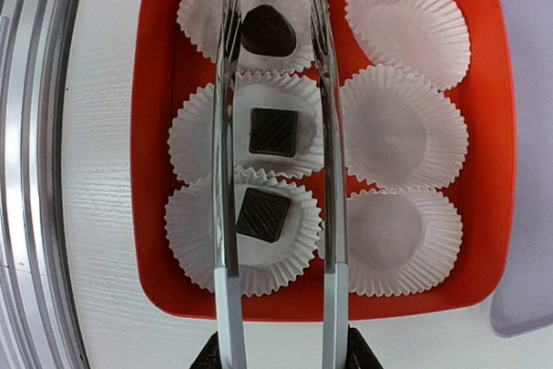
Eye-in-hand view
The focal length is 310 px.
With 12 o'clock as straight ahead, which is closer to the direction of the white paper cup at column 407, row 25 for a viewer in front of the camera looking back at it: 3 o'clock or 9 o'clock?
9 o'clock
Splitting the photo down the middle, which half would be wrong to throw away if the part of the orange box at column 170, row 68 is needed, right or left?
left
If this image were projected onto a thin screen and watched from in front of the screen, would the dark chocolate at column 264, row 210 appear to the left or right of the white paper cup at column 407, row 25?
left
